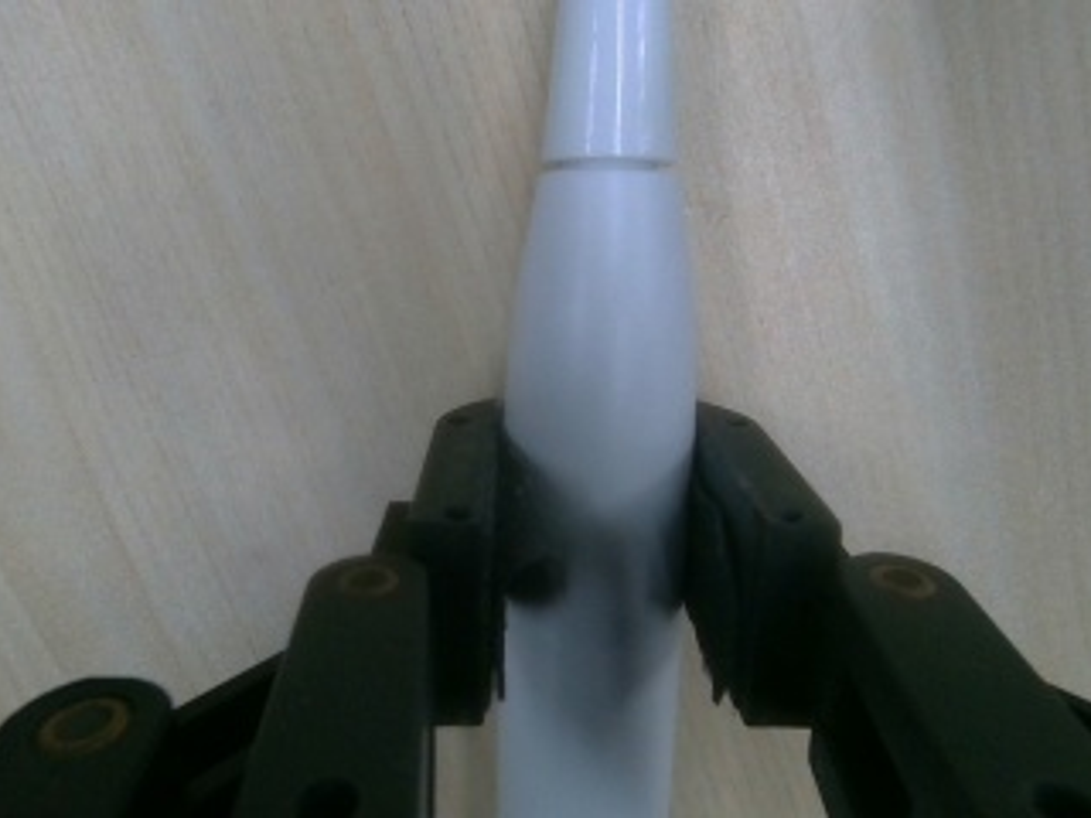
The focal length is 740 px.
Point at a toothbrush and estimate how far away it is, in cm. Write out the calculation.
Position in the image: (598, 400)
Opposite edges: (505, 407), (693, 411)
Span in the image = sqrt((693 - 505)^2 + (411 - 407)^2) = 188 px
Actual span ≈ 2.2 cm
Depth = focal length * actual span / span in the image = 740 * 2.2 / 188 = 8.7 cm
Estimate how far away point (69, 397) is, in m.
0.113
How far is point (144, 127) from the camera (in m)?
0.102
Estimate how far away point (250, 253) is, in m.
0.107
